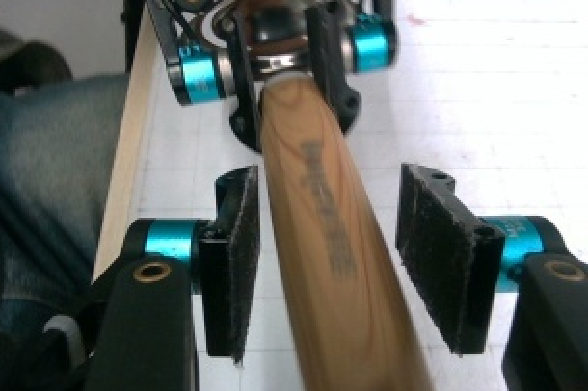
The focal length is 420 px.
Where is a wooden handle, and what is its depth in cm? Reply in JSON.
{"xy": [363, 364], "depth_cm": 6.5}
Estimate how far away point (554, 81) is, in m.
0.22
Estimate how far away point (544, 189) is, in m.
0.19
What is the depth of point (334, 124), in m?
0.10
